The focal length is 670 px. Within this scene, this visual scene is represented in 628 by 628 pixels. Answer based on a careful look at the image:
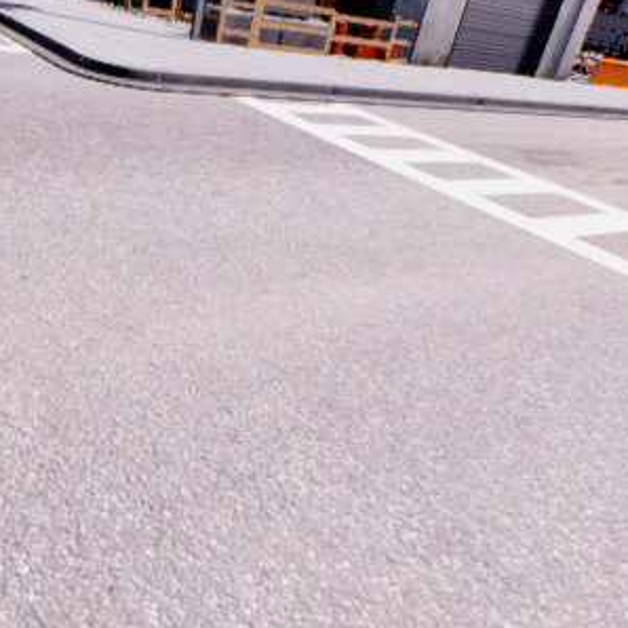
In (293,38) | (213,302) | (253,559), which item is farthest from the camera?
(293,38)

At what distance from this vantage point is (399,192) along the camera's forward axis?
28.9 ft

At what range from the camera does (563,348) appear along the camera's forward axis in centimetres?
570

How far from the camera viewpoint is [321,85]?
46.6 feet

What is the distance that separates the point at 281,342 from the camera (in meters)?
4.60

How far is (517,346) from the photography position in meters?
5.52

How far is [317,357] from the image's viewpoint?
4555 mm

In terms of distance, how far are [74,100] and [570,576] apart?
883 centimetres

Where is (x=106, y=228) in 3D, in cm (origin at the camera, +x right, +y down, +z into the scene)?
(-179, -73, 556)

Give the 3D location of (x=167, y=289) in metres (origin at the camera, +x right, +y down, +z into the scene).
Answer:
(-1.09, -0.18, 4.85)

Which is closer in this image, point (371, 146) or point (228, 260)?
point (228, 260)

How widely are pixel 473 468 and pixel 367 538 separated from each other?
960mm

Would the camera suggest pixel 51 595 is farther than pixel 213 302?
No

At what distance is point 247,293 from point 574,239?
5.03 m

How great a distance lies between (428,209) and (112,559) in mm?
6536

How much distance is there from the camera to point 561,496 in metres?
3.94

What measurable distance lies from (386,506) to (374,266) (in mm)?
3170

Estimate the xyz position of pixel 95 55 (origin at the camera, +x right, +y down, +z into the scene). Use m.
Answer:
(-3.95, -4.69, 11.59)

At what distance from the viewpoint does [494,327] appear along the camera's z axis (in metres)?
5.73

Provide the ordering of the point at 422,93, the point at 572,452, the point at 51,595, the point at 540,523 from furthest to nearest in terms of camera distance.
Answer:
1. the point at 422,93
2. the point at 572,452
3. the point at 540,523
4. the point at 51,595

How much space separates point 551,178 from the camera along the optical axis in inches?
462

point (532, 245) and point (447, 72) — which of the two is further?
point (447, 72)

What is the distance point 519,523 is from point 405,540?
0.68m
